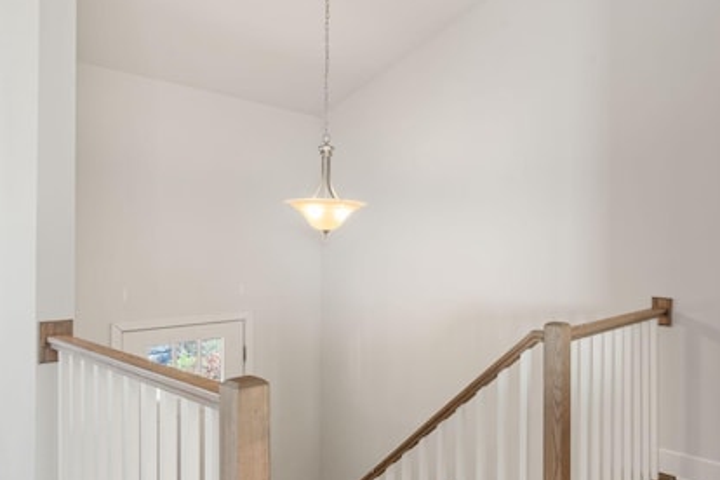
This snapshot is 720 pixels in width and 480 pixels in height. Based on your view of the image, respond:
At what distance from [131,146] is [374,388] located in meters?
2.61

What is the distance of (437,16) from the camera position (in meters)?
3.95

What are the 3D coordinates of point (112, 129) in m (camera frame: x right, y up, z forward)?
(-1.66, 0.75, 3.98)

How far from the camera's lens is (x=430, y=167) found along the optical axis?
13.7ft

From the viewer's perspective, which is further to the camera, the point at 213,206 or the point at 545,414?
the point at 213,206

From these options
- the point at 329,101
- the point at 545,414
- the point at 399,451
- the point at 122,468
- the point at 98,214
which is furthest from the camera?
the point at 329,101

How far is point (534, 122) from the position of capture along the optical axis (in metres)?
3.46

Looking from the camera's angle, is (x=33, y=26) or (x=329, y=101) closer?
(x=33, y=26)

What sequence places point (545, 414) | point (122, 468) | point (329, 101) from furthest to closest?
point (329, 101), point (545, 414), point (122, 468)

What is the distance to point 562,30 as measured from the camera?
3.32 meters

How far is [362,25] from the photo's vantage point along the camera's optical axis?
3.95m

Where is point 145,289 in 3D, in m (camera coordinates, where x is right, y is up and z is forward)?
(-1.51, -0.36, 4.12)

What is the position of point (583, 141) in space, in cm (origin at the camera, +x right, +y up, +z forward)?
(137, 60, 319)

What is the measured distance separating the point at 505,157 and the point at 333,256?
1.99m

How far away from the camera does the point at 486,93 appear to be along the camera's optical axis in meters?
3.78

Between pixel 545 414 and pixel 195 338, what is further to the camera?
pixel 195 338

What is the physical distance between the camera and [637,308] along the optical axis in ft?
9.50

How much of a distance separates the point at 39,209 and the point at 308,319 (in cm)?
304

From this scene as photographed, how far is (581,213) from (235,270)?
2.75 metres

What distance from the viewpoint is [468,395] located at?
2317 mm

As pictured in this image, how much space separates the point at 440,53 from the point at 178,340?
115 inches

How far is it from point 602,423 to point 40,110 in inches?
102

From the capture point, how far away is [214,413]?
130cm
